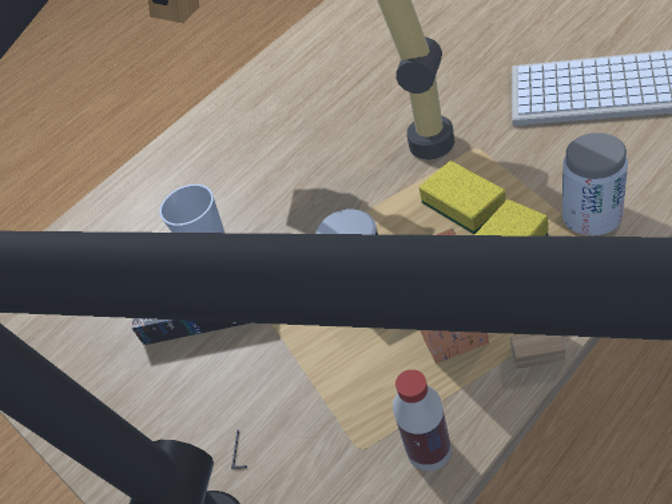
Operator: In the actual world, the bottle at <421, 421> is how far from the sponge at <461, 197>?
Robot: distance from the bottle at <421, 421> to the sponge at <461, 197> is roughly 15.0 inches
Operator: What distance separates the surface at <361, 71> from the jar at <593, 183>?
Robot: A string stretched from the surface at <361, 71> to the jar at <593, 183> would measure 21.2 inches.
Operator: What is the depth value of the surface at <361, 71>?
Robot: From where the picture was taken, the surface at <361, 71> is about 52.2 inches away.
Operator: Camera-to-sponge at <461, 197> range?
Robot: The photo places the sponge at <461, 197> at a depth of 40.7 inches.
